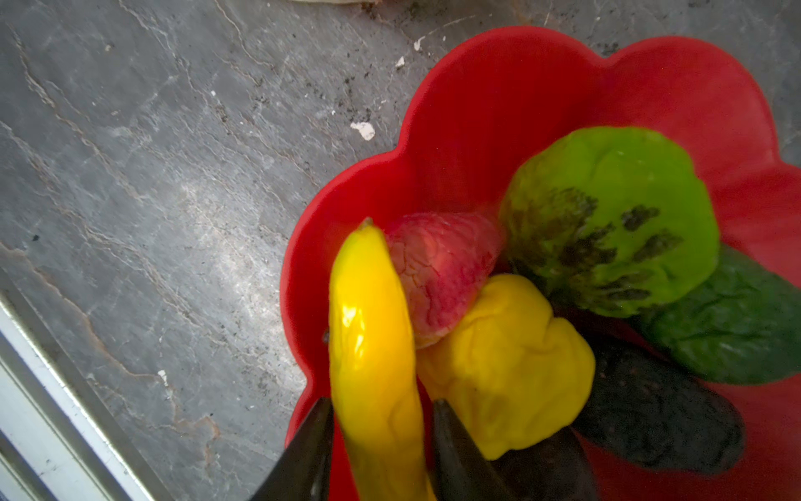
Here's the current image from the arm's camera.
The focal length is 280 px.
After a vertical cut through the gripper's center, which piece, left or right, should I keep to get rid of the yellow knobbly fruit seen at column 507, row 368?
left

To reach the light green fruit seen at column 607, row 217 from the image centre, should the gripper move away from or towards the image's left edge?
away from

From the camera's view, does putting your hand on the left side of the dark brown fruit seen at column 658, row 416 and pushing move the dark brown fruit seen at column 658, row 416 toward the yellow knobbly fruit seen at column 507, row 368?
no

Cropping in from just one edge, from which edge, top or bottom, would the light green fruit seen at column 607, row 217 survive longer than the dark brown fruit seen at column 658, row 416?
bottom

